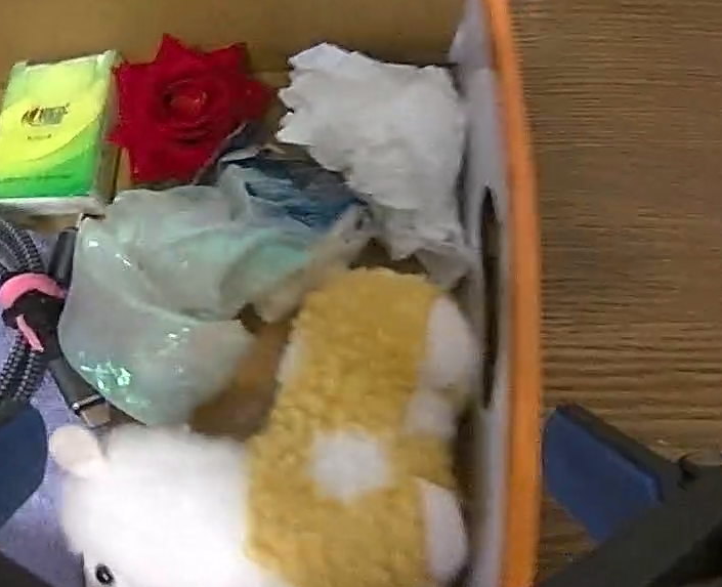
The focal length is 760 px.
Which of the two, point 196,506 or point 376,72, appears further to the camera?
point 376,72

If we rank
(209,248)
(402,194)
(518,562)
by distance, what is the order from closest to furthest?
1. (518,562)
2. (209,248)
3. (402,194)

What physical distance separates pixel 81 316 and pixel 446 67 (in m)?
0.169

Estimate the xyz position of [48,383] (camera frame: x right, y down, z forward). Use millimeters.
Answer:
(-108, 33, 249)

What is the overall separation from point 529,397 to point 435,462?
0.030m

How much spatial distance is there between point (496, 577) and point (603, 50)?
22.3 cm

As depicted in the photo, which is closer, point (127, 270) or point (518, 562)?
point (518, 562)

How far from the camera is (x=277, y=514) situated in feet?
0.621

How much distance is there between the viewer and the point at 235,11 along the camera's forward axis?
0.879ft

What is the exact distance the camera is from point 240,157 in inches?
9.91

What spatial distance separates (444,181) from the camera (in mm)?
249

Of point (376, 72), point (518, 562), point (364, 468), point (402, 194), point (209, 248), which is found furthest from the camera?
point (376, 72)

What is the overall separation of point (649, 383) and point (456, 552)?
0.106 m

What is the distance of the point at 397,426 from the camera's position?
19.6cm

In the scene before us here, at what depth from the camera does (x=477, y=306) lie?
0.228 metres

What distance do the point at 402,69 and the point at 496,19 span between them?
0.059 m

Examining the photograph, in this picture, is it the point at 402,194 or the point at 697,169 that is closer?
the point at 402,194

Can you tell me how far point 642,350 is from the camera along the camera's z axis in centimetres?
25.6

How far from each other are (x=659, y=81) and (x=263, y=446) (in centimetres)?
21.7

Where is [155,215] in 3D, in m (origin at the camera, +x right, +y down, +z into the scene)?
(-0.060, -0.022, 0.215)

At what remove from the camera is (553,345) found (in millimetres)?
258

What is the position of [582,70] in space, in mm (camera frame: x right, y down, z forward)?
(93, -91, 297)

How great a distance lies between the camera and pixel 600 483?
11.2cm
